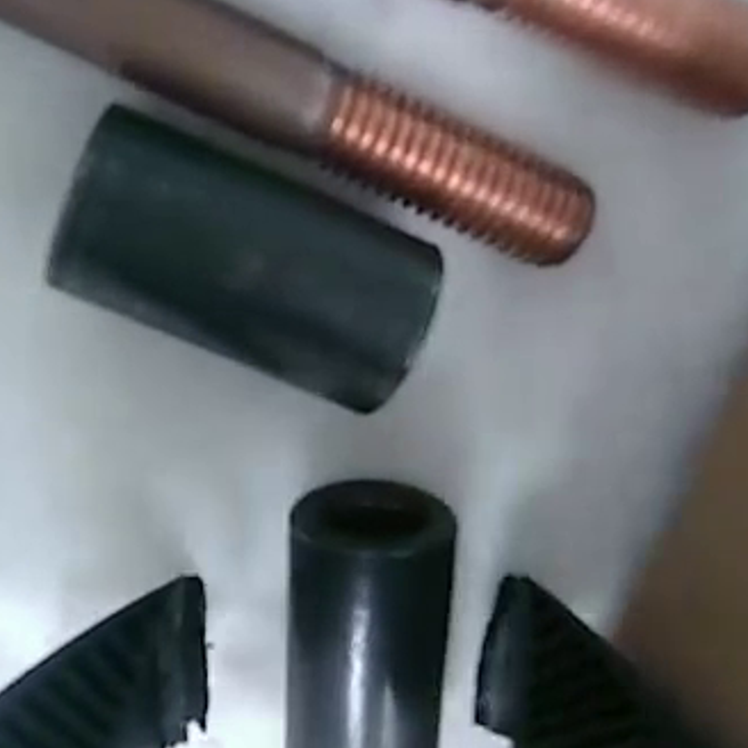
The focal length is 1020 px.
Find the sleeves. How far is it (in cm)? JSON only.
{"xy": [247, 261], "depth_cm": 11.3}
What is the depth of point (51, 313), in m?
0.129
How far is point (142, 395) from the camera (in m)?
0.134
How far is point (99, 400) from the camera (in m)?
0.134
